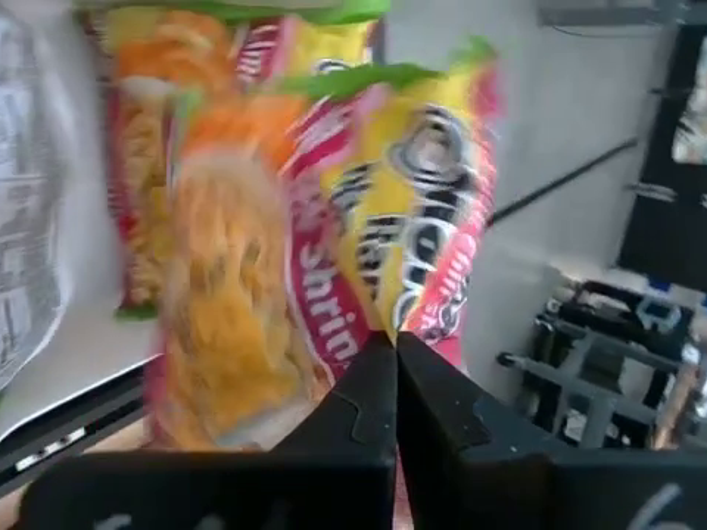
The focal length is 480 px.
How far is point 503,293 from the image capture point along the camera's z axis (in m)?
3.008

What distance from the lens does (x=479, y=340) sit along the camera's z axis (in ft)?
9.676

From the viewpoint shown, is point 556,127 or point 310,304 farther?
point 556,127

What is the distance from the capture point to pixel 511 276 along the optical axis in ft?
9.905

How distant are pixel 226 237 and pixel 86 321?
0.442 feet

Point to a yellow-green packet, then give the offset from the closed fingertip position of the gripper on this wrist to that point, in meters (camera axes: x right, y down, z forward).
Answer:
[399, 177], offset (0.001, -0.040, 0.006)

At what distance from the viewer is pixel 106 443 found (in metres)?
0.243

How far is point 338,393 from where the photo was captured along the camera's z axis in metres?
0.074

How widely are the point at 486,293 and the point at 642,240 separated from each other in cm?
255.9

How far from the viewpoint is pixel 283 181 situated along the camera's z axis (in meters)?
0.128

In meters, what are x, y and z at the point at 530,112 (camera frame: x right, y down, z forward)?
(0.938, -0.805, 2.532)

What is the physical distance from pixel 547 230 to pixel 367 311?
340.4 cm

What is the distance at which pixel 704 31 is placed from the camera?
3.898 metres

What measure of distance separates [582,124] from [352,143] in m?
3.462

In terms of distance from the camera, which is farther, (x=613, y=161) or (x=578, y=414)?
(x=613, y=161)

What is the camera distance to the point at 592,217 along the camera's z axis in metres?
3.919

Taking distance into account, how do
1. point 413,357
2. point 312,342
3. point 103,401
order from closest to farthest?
point 413,357, point 312,342, point 103,401

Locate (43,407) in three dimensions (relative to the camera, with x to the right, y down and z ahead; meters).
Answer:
(-0.144, 0.066, 0.220)
